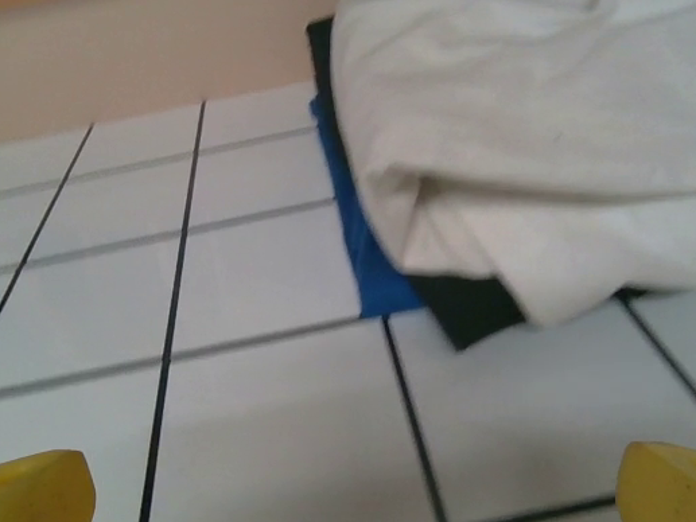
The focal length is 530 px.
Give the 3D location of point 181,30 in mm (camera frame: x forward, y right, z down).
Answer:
(428, -134, -185)

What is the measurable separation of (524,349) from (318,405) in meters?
0.086

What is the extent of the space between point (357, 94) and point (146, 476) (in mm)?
170

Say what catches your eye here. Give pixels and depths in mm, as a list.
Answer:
- blue cloth (374, 268): 241 mm
- cream-white t-shirt (556, 113): 199 mm
- black t-shirt (474, 307): 201 mm

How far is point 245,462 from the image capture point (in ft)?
0.627

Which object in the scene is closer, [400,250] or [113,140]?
[400,250]

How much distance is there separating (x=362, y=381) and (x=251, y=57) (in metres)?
0.333

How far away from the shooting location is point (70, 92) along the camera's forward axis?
1.453ft

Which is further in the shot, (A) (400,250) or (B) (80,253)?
(B) (80,253)

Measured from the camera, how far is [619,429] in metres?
0.181

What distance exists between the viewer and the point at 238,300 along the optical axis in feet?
0.853

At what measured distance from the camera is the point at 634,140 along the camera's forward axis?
0.193 m

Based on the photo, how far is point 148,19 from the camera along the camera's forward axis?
16.52 inches

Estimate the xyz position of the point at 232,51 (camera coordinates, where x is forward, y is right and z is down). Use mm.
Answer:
(444, -96, -173)

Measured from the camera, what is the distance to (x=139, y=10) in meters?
0.415

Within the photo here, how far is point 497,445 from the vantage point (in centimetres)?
18.3

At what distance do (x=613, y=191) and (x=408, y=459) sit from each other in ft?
0.384

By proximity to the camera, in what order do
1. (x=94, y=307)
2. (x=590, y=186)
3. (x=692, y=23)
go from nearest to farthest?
(x=590, y=186)
(x=692, y=23)
(x=94, y=307)
